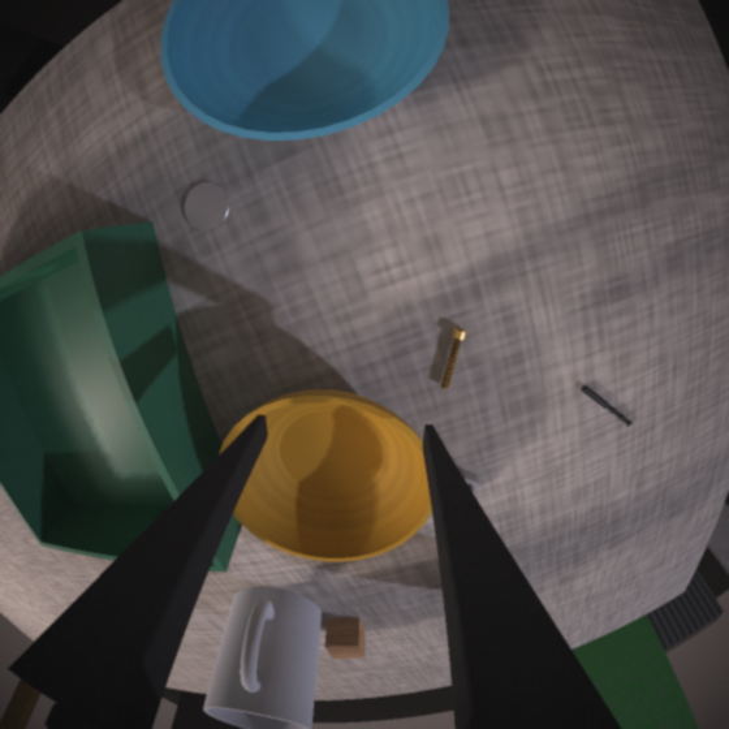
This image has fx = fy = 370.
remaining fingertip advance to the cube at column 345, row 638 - 1.8 centimetres
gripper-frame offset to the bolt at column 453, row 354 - right 4.7 centimetres, up 1.6 centimetres, forward 3.9 centimetres
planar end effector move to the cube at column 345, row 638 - left 0.8 centimetres, down 22.3 centimetres
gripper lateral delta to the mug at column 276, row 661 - left 5.0 centimetres
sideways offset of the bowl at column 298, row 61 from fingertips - left 2.1 centimetres
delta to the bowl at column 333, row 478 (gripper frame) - left 1.0 centimetres, down 5.6 centimetres, forward 3.7 centimetres
